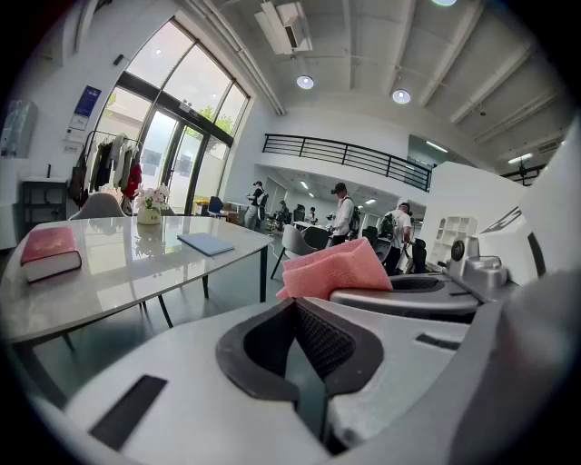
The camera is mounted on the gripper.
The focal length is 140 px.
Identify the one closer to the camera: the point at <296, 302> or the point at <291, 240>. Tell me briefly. Closer: the point at <296, 302>
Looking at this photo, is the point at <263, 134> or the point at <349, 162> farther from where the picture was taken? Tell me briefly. The point at <263, 134>, it's more distant.
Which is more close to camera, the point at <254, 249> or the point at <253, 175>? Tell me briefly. The point at <254, 249> is in front.
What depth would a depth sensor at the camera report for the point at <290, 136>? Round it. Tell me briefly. Looks like 447 centimetres.
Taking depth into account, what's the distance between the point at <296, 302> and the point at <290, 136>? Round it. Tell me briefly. Approximately 562 centimetres.
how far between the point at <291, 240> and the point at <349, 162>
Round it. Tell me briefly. I'd say 392 centimetres.
